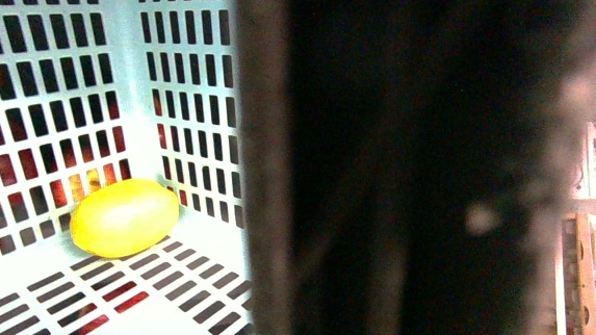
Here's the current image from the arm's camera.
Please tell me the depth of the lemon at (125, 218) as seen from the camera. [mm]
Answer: 314 millimetres.
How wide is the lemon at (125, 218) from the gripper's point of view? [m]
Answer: 0.057 metres.
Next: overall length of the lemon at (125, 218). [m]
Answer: 0.084 metres.
